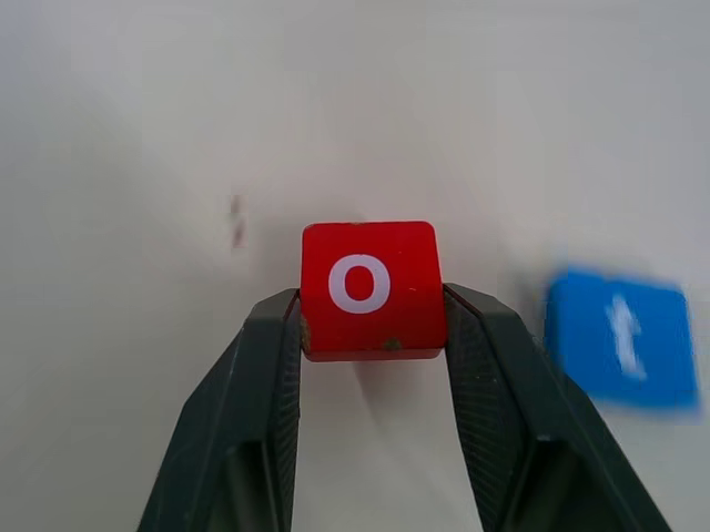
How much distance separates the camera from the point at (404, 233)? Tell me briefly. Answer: Roughly 10.3 centimeters.
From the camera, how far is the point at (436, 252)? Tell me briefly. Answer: Roughly 10.1 centimeters from the viewpoint.
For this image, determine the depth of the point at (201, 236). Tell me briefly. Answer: It's roughly 13.5 centimeters from the lens.
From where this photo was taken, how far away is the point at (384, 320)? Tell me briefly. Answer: Depth: 9.5 centimeters.
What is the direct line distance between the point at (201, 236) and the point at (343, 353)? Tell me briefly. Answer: Around 6.6 centimeters.
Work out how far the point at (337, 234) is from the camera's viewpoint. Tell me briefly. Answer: It's 10.3 centimeters away.
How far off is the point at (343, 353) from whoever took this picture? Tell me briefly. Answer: 9.6 centimeters.
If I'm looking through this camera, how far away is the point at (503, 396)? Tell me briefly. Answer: 6.3 centimeters or so.
